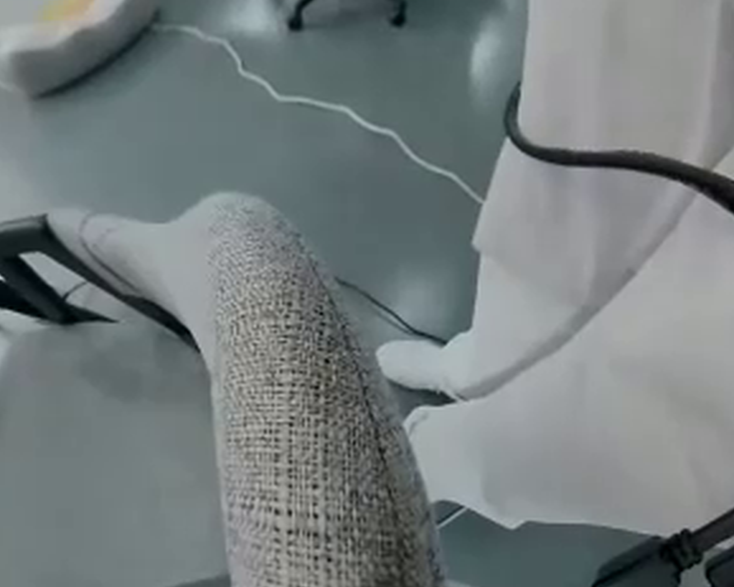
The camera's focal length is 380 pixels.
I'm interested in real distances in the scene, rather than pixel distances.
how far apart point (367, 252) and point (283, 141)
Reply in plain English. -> My estimate is 45.5 cm.
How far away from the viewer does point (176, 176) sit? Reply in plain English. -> 107.6 cm.
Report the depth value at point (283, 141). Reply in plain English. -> The depth is 112.0 cm.
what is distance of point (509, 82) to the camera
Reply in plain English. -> The depth is 124.9 cm.
